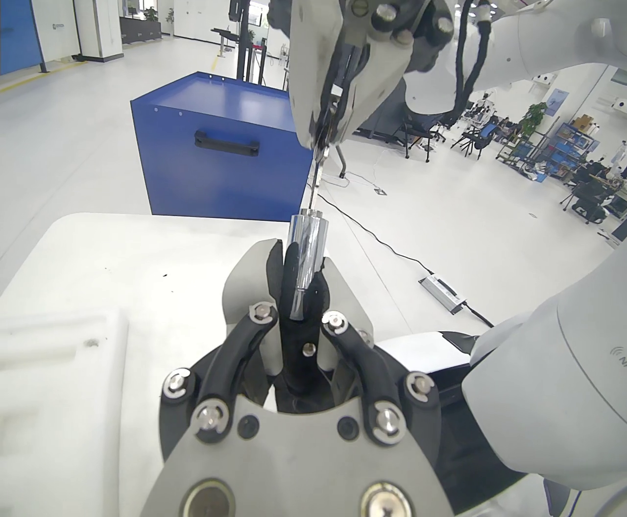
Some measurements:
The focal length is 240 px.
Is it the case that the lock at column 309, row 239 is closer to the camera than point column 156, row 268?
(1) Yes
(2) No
1
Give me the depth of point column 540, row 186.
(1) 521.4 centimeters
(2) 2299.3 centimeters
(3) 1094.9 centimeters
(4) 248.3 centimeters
1
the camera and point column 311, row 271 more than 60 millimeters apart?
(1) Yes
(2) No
1
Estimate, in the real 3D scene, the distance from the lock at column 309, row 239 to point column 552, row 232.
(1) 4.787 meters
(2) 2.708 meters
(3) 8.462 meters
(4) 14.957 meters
1
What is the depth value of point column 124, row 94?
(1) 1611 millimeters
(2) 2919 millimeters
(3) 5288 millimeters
2
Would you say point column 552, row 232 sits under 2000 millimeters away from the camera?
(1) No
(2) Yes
1
